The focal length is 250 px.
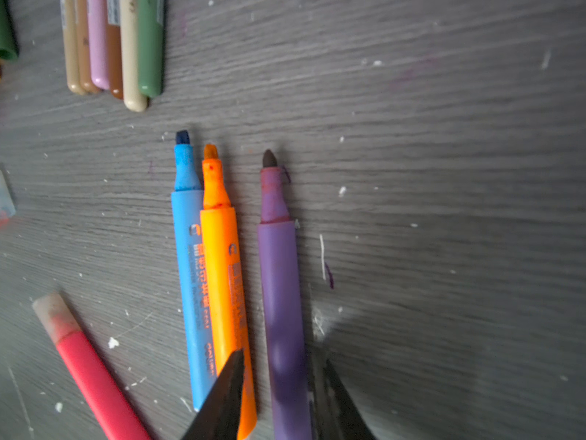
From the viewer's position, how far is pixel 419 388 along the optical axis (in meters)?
0.089

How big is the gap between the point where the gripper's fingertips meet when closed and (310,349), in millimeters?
16

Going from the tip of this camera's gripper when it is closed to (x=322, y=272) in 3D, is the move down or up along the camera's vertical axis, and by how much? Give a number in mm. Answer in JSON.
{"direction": "up", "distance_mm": 32}

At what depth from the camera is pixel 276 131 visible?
0.100 metres

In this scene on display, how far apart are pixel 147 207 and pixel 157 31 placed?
0.080 m

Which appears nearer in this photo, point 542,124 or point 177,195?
point 542,124

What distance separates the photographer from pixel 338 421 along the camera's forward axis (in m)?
0.063

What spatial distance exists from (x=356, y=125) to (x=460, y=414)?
9.8 cm

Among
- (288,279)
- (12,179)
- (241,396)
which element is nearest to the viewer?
(241,396)

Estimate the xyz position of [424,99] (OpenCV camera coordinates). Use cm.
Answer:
(4.2, -3.6, 8.2)

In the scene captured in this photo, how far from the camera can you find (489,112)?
0.250 ft

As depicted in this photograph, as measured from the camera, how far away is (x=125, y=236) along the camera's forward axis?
0.459 feet

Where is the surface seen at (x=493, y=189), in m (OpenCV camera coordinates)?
(0.060, -0.009, 0.077)

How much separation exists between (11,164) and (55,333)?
5.26 inches

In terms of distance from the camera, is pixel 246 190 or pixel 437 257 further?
pixel 246 190

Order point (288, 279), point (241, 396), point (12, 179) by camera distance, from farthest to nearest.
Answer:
point (12, 179), point (288, 279), point (241, 396)

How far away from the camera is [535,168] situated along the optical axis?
74mm

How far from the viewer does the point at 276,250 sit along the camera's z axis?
3.55 inches

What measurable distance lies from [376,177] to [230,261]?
6.4cm

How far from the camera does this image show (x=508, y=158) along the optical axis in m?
0.075

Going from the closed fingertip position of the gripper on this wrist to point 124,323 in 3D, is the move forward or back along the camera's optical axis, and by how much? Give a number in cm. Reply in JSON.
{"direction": "forward", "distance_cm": 5.4}

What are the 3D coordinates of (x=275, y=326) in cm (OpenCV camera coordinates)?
(-0.7, 3.7, 9.1)

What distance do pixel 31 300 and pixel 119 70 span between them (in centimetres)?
20.0

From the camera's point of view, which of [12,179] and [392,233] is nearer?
[392,233]

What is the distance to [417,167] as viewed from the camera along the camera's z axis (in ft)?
0.275

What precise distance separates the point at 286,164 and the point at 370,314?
2.47 inches

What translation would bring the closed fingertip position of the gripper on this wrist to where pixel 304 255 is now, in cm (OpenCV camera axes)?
(1.1, -3.8, 0.7)
